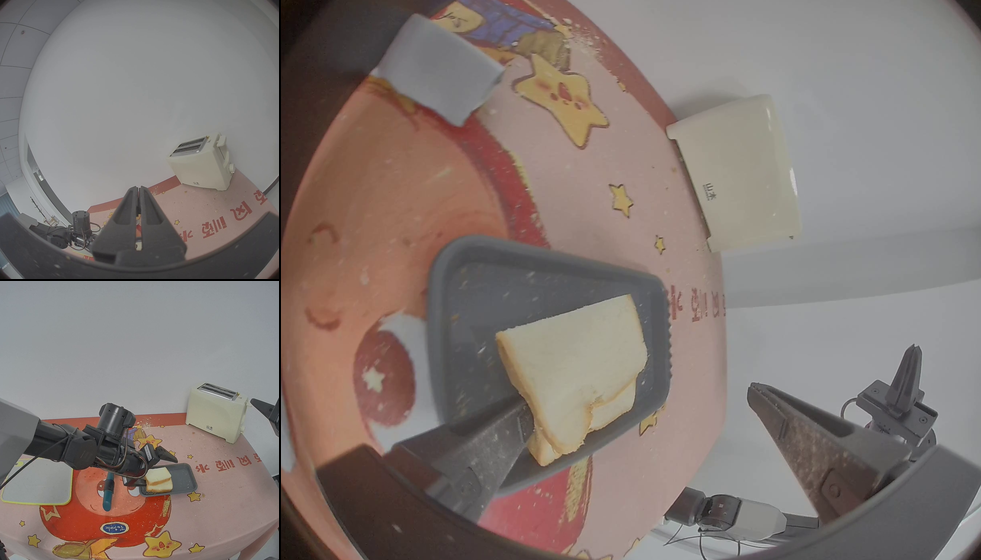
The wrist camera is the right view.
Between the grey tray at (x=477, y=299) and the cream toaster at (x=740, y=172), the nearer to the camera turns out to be the grey tray.
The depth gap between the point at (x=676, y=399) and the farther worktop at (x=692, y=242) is 6.9 cm.
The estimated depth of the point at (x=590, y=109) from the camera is 14.3 cm.
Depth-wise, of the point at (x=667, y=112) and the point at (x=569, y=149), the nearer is the point at (x=569, y=149).
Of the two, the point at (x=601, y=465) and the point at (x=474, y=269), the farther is the point at (x=601, y=465).
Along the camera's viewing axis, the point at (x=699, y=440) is 25.8 cm out.
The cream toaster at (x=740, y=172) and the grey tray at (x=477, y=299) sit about 31.9 cm from each other.
